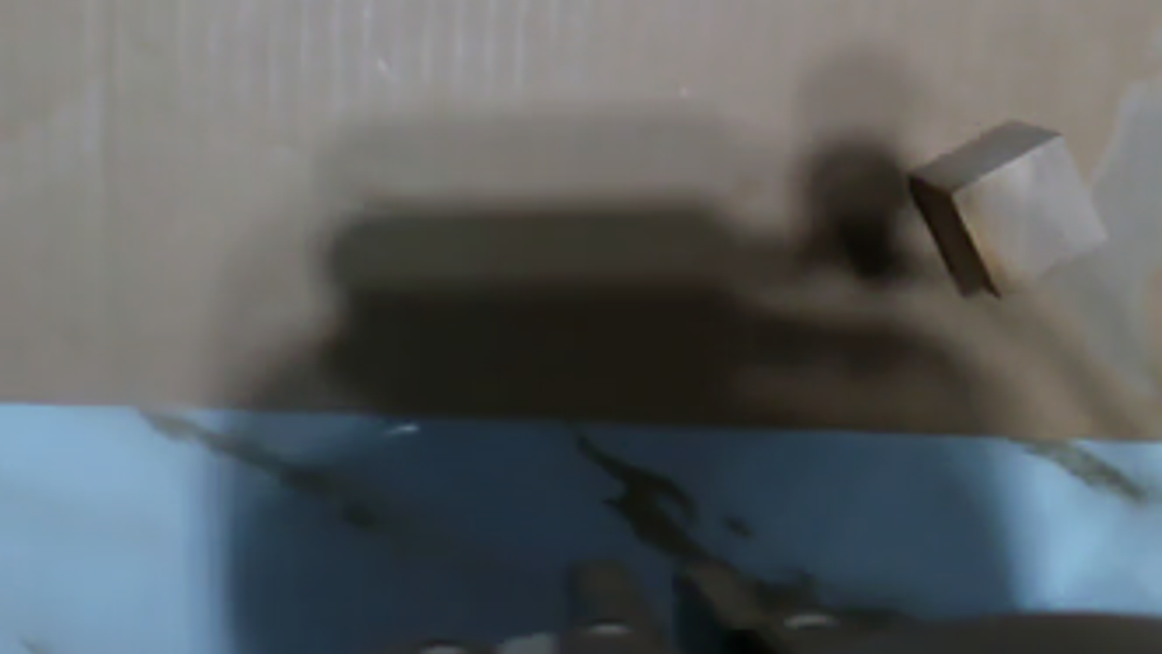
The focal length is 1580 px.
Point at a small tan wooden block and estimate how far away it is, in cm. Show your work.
Pixel: (1006, 201)
Opposite edges: (974, 141), (1040, 273)
Size in pixels = √((1040 − 974)² + (273 − 141)²) = 148 px
Real size ≈ 3.7 cm
Distance from the camera = focal length × real size ÷ size in pixels = 1580 × 3.7 ÷ 148 = 39.5 cm
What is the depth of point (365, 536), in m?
0.432
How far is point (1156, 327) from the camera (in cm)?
42.2
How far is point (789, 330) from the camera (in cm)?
42.0
